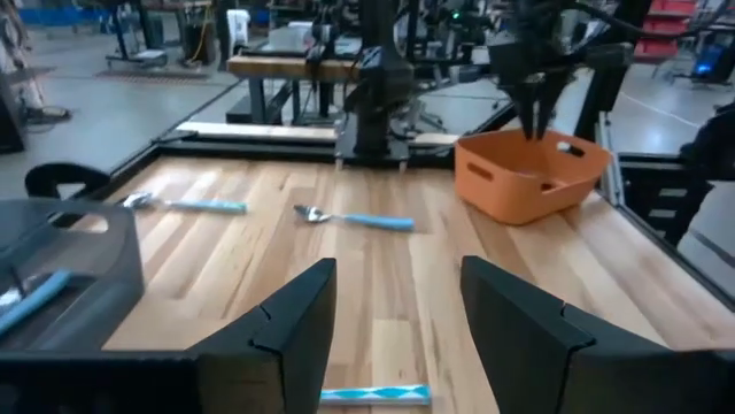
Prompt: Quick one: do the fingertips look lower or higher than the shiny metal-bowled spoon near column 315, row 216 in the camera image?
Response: Lower.

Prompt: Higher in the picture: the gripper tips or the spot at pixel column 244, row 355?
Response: The gripper tips.

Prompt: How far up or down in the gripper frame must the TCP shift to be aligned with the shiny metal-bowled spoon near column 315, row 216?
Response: Down: 119 mm.

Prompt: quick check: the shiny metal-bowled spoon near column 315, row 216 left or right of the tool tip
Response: Left.

